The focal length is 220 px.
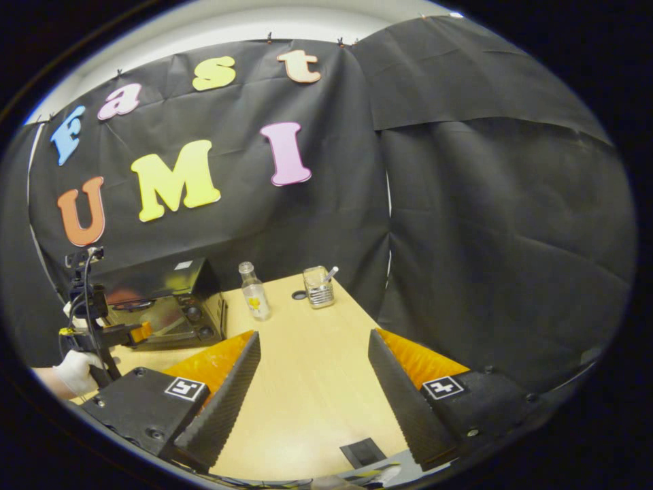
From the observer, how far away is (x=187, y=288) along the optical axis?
0.41 meters

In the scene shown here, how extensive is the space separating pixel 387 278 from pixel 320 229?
48.3 cm

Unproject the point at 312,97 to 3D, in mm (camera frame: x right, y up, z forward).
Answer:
(-43, 717, 730)

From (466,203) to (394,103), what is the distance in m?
0.55

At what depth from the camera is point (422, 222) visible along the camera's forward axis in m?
0.82

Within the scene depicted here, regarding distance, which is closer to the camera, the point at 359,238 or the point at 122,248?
the point at 122,248

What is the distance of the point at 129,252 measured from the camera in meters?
0.58

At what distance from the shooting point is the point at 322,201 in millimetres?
868

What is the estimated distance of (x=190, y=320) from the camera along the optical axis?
41.6 cm

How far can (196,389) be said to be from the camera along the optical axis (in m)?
0.06

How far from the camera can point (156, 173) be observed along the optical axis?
60.5cm

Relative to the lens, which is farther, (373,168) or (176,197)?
(373,168)

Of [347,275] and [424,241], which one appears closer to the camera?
[424,241]

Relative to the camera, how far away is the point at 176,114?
57.0 cm

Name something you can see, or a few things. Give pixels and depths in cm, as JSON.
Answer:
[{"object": "oven", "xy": [166, 305], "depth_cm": 38.8}]

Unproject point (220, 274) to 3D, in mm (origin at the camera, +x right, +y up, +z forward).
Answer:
(-414, -131, 777)

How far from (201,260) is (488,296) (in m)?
0.96

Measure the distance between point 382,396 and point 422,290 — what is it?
0.68 meters
